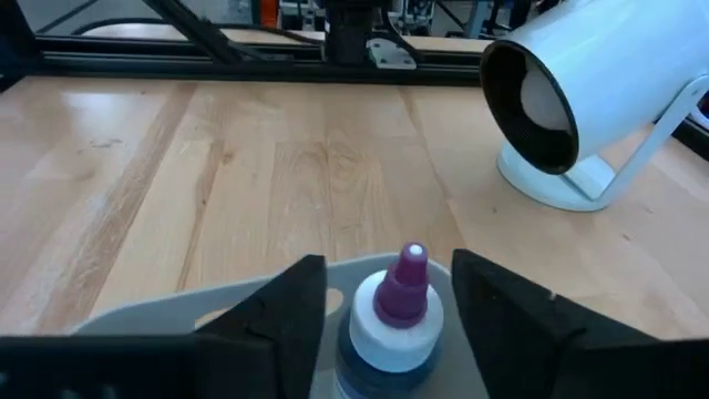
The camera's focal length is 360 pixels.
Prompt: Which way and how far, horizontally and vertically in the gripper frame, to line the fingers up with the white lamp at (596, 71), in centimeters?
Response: right by 13.1 cm, up by 5.3 cm

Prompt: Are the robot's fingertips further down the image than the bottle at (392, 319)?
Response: no

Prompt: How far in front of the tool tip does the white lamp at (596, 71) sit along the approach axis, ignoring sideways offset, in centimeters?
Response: 12.8 cm

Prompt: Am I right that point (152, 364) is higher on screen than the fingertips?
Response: no

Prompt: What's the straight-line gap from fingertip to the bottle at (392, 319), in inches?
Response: 0.7 in

